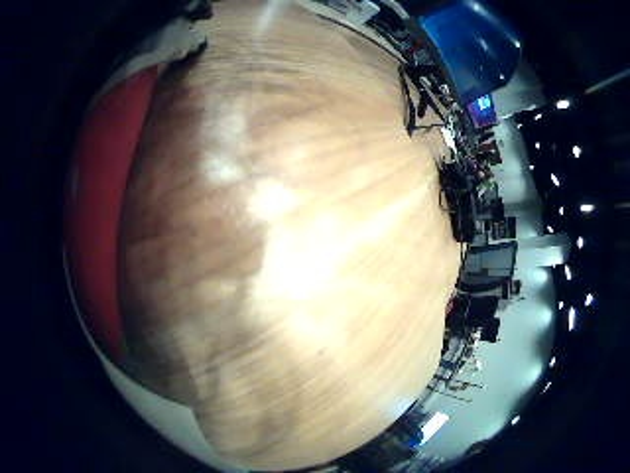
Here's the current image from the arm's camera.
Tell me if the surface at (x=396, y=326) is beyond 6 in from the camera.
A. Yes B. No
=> B. No
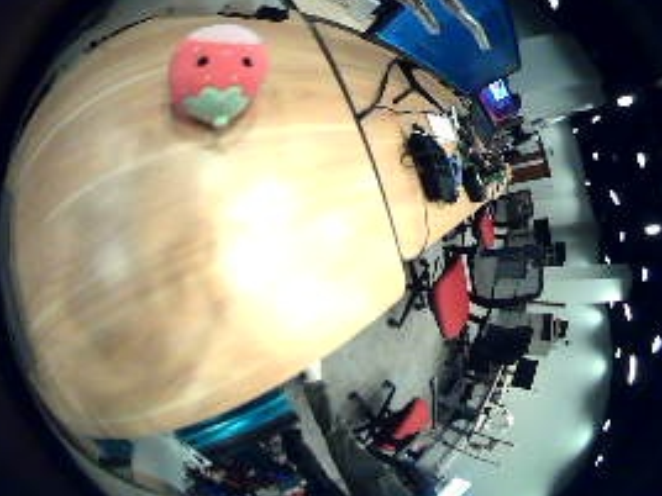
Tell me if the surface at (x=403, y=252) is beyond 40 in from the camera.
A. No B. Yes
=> A. No
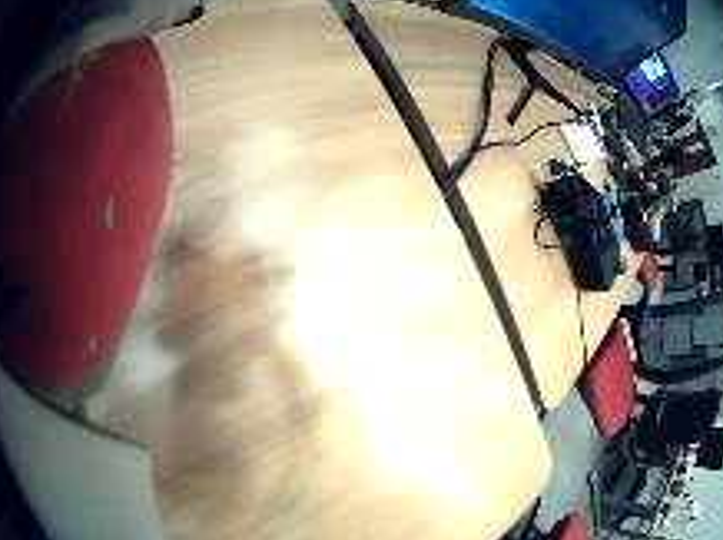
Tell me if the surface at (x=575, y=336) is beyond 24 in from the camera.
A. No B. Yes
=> A. No
